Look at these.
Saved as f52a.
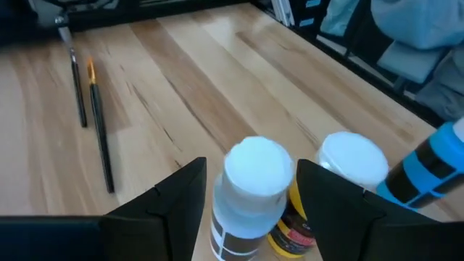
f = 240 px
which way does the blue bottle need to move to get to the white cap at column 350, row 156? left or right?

Left

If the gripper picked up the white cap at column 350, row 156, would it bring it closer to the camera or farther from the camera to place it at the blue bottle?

Farther

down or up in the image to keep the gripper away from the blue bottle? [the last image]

Up

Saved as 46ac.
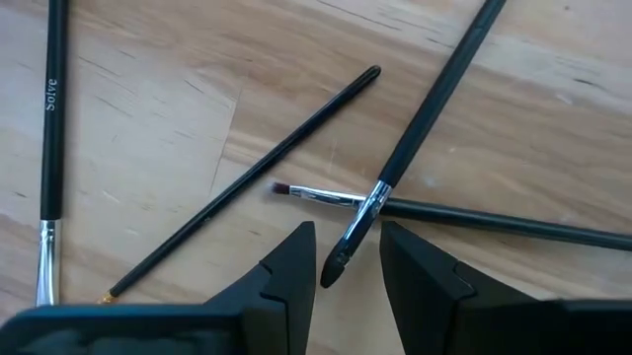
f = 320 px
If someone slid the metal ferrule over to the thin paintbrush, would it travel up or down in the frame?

Up

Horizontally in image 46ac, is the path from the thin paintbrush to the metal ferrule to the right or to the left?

Left

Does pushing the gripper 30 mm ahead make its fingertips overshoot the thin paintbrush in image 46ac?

Yes

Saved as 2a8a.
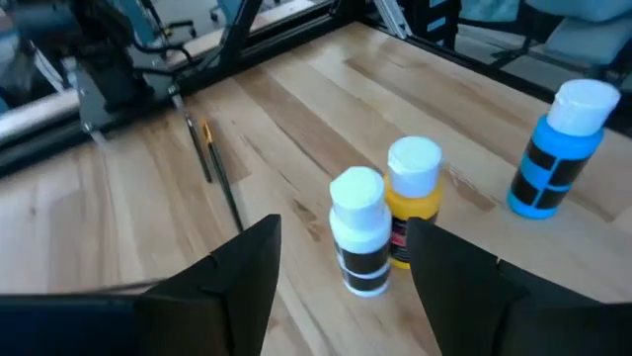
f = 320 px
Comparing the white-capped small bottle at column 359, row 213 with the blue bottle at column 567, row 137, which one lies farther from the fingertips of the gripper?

The blue bottle

